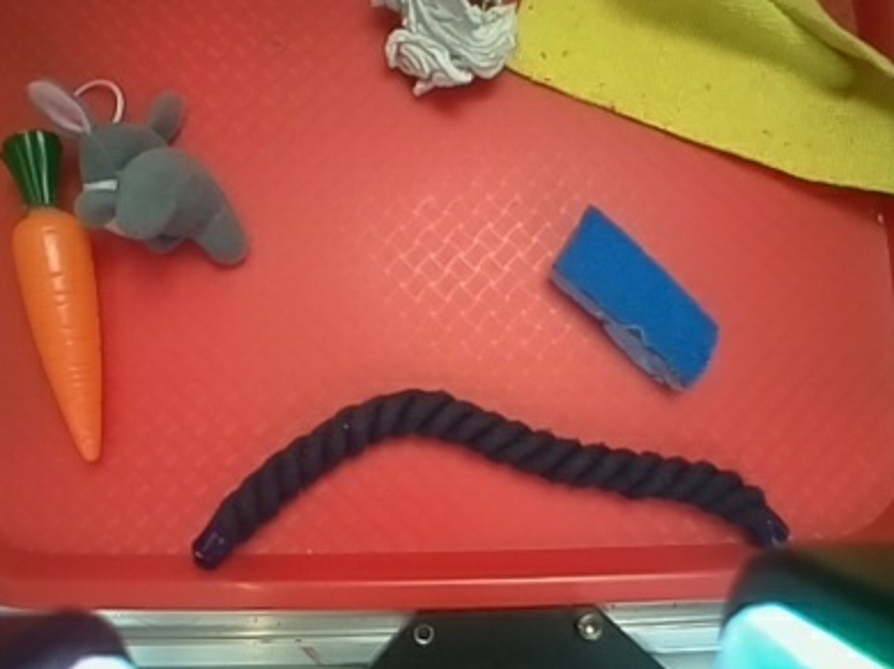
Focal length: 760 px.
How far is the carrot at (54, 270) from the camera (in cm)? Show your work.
True size ≈ 12.1 cm
Edge pixels: (36, 128), (79, 452)
Apparent size = √((79 − 36)² + (452 − 128)²) = 327 px
Depth = focal length × true size ÷ apparent size = 760 × 12.1 ÷ 327 = 28.1 cm
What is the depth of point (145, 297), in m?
0.294
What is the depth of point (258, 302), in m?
0.294
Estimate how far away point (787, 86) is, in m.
0.310
